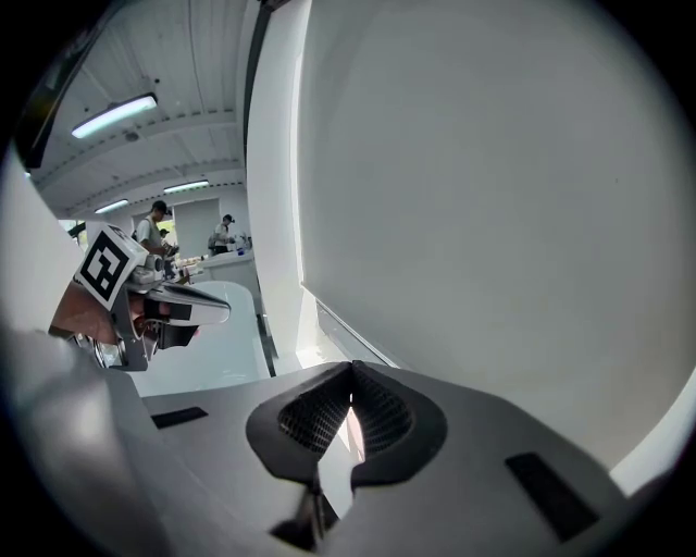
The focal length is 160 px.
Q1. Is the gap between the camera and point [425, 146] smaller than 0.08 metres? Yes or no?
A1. No.

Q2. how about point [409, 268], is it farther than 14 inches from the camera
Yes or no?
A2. No.

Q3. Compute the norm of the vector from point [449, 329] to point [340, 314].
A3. Roughly 268 millimetres in a straight line.

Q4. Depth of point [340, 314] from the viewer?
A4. Close to 392 millimetres.

